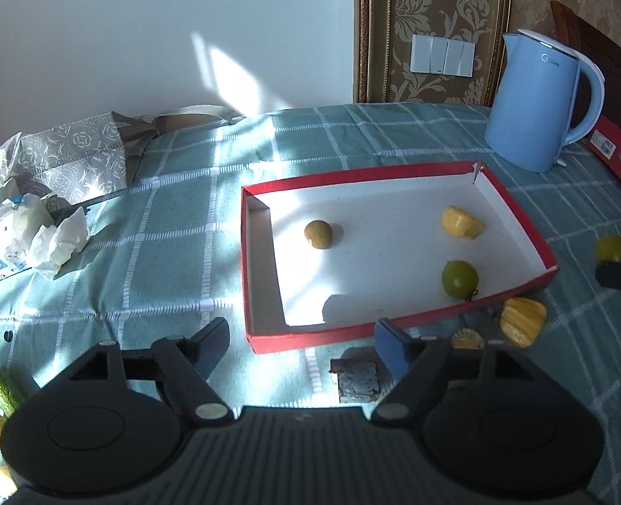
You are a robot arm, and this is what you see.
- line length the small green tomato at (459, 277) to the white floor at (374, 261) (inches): 3
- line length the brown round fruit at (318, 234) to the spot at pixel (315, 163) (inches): 6
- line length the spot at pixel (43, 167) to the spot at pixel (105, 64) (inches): 13
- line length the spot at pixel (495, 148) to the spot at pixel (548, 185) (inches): 4
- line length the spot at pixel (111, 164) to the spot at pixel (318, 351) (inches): 15
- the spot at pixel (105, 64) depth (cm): 48
